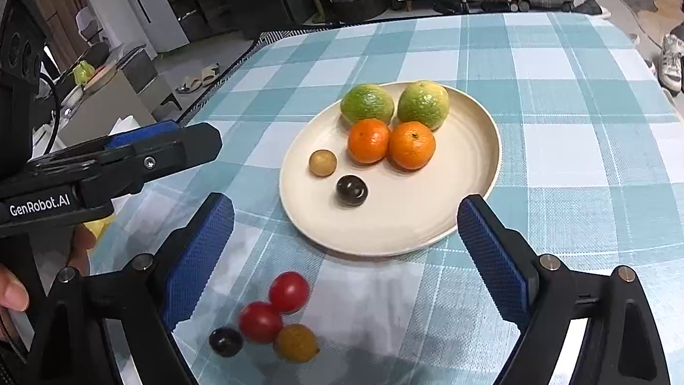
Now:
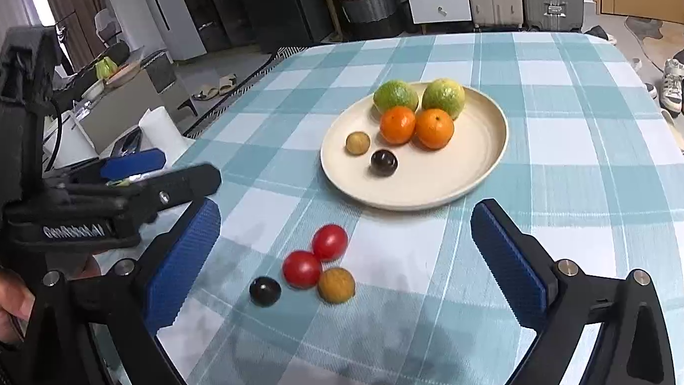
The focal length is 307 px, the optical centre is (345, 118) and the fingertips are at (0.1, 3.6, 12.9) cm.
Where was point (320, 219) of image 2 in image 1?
[282, 258]
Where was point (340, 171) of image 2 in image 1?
[300, 203]
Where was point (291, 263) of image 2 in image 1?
[249, 314]
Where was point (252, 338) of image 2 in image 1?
out of view
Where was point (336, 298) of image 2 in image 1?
[296, 357]
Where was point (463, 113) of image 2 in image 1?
[448, 121]
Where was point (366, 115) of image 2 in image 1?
[334, 126]
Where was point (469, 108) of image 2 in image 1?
[455, 115]
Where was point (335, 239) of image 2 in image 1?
[294, 288]
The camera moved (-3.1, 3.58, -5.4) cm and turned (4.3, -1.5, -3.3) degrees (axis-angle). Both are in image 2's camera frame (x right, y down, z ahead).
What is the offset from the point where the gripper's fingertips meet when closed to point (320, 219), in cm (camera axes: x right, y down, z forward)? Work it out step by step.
Match in image 1: (282, 258)
Lens distortion: too large to triangulate
Depth ≈ 28.3 cm
Right of the camera ≈ -2.4 cm
Down from the camera ≈ 9.7 cm
From the fingertips = (right, down, depth) - fingertips = (-2.4, 9.7, 28.3) - (0.1, 3.6, 12.9) = (-2.5, 6.1, 15.4) cm
Between the fingers? no
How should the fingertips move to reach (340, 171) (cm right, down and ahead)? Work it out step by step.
Match in image 1: (300, 203)
Lens distortion: small
With the camera's turn undone = (300, 203) rotated by (-4.3, 1.5, 3.3) degrees = (302, 225)
Shift in y = 225 - 171 = 54 px
Pixels from centre = 225 - 118 = 107 px
Depth = (focal length * move down - pixels from centre * move ahead) / shift = (307 * 3.58 - 107 * (-5.4)) / 54 = (1099.06 - (-577.8)) / 54 = 1676.86 / 54 = 31.1 cm
Right of the camera ≈ -0.6 cm
Down from the camera ≈ 5.5 cm
From the fingertips = (right, down, depth) - fingertips = (-0.6, 5.5, 31.1) - (0.1, 3.6, 12.9) = (-0.7, 1.9, 18.2) cm
Between the fingers? no
